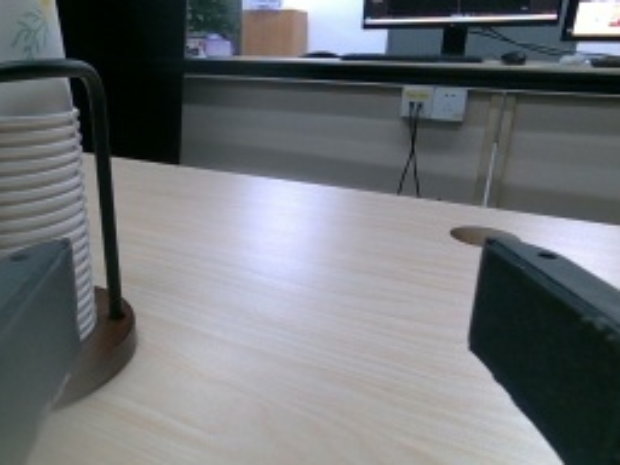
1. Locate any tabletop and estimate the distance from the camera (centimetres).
(323, 345), 25.5cm
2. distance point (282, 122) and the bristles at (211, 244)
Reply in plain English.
I don't see the bristles anywhere in the frame.
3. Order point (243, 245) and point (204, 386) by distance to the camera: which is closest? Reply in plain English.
Looks like point (204, 386).
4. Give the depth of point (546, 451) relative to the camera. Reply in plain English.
It's about 19.9cm away.
